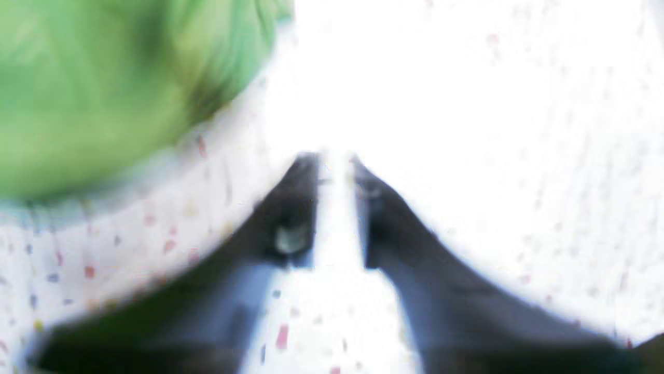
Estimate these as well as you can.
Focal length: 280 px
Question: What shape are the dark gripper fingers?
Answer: Tapered, narrowing to tips

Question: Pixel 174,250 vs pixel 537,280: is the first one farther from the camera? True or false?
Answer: false

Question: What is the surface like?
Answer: White with small colourful specks

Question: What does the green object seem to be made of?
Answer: It looks like soft fabric or thin plastic, but it is too blurry to be sure.

